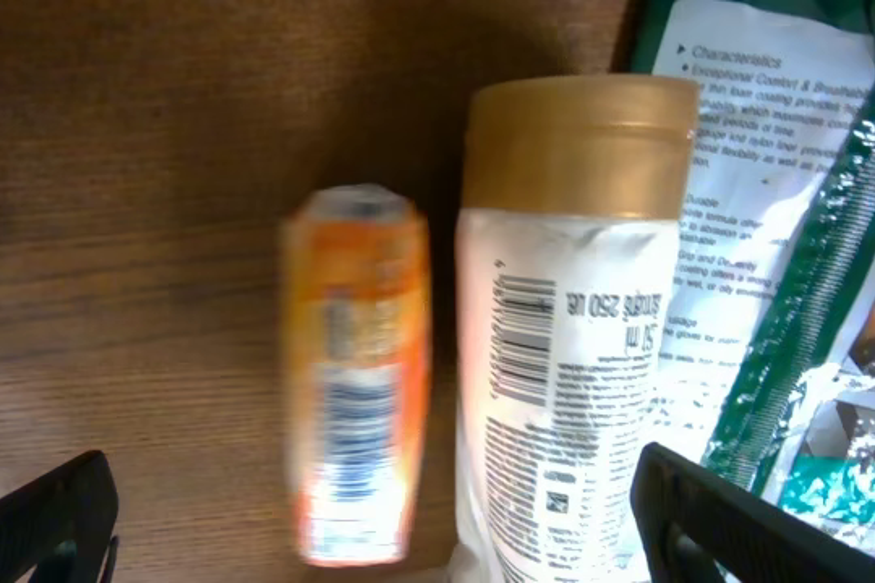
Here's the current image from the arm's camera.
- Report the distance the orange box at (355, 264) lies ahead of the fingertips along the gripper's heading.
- roughly 1.3 cm
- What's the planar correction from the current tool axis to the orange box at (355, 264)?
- left 0.3 cm, then up 3.7 cm
